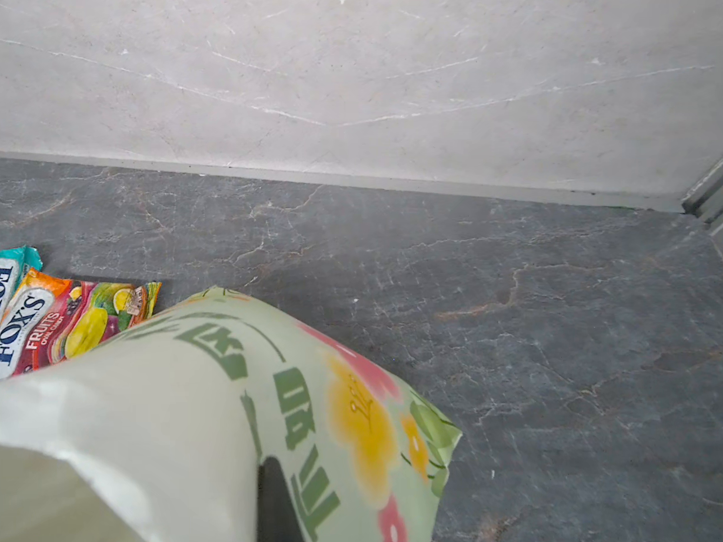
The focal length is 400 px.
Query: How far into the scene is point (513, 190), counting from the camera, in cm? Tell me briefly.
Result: About 53.8 cm.
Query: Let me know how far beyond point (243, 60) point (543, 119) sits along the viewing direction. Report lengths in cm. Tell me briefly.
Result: Just about 7.3 cm.
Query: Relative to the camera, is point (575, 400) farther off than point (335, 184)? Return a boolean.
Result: false
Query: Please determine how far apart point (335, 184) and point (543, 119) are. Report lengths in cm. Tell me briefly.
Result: Best guess: 23.1 cm.
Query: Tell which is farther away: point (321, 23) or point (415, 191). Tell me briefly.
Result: Point (415, 191) is the farther one.
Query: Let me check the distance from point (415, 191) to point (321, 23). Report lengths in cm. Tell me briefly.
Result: Somewhere around 21.5 cm.
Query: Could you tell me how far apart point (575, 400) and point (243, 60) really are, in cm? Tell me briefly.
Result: Roughly 44.0 cm.
